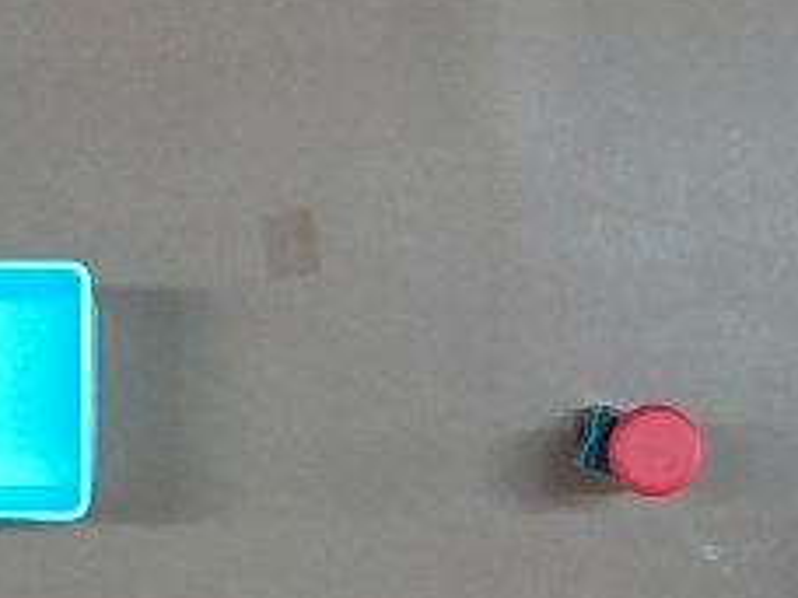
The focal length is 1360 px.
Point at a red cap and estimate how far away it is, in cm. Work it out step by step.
Pixel: (656, 449)
Endpoints: (607, 449), (701, 449)
Size in the image = 701 - 607 = 94 px
True size ≈ 3.9 cm
Depth = focal length × true size / size in the image = 1360 × 3.9 / 94 = 56.4 cm
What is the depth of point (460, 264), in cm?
63.0
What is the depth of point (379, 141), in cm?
62.6
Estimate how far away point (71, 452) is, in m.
0.639
